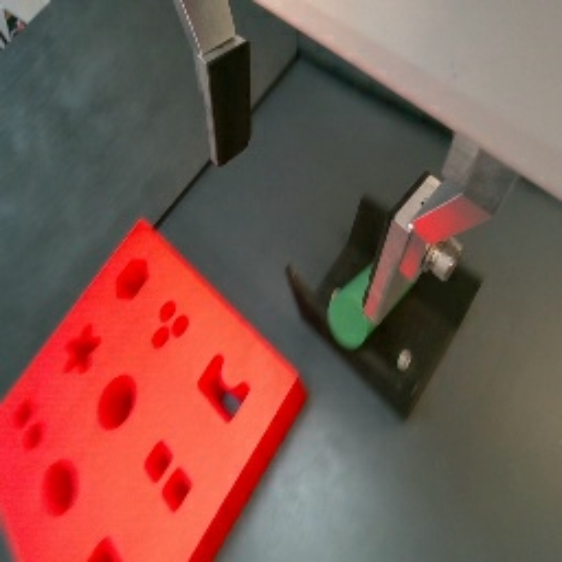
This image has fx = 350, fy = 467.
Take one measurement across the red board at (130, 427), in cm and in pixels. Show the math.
True size ≈ 23.6 cm
Opposite edges: (38, 358), (240, 510)
Size in the image = √((240 - 38)² + (510 - 358)²) = 253 px
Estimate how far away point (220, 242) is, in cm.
40.6
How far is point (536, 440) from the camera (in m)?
0.262
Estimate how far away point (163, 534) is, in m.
0.257
